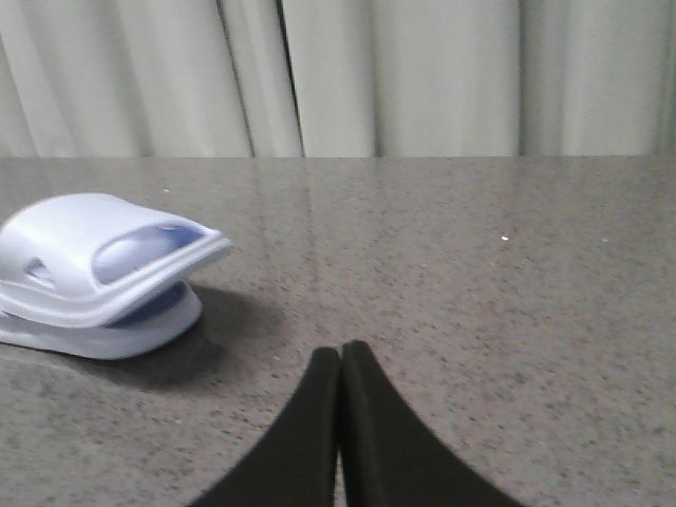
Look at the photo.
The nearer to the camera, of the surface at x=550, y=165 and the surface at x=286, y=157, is the surface at x=550, y=165.
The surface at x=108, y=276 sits 0.277 m from the camera.
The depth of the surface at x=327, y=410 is 0.085 m.
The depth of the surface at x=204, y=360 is 0.317 m.
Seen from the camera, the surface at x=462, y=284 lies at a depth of 0.363 m.
